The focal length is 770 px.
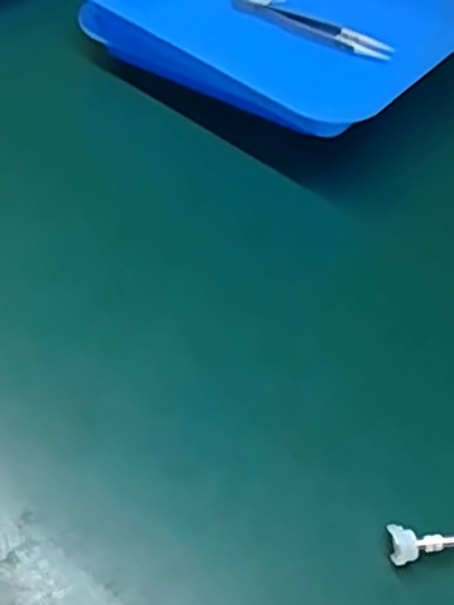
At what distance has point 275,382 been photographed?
0.42m

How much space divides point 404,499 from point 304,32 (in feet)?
1.18

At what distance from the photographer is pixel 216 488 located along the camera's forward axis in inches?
14.74

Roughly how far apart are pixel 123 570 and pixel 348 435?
134 millimetres

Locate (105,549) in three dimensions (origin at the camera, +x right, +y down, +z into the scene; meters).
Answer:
(-0.057, 0.115, 0.353)

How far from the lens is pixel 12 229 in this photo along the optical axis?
0.49 meters

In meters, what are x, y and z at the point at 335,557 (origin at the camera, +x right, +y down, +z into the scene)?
(0.051, 0.119, 0.352)

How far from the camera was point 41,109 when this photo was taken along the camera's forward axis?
55.0 cm

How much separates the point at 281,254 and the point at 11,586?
0.25 metres

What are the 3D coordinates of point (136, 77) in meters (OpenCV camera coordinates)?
(-0.066, -0.164, 0.577)

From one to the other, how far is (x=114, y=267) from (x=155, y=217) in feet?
0.15

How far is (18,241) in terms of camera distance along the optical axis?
18.97 inches

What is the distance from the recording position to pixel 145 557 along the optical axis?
1.153 feet

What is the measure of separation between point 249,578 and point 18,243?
253 millimetres

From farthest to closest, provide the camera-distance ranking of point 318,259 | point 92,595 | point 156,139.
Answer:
point 156,139
point 318,259
point 92,595

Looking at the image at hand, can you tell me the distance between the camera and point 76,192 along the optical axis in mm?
503

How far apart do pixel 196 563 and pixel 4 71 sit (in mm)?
399

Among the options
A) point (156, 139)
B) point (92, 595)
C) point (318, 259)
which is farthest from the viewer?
point (156, 139)

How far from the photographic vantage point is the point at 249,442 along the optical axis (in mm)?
391

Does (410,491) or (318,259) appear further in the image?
(318,259)

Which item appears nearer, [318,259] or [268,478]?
[268,478]

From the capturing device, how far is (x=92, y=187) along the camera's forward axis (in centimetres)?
50.5

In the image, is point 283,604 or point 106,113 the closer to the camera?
point 283,604
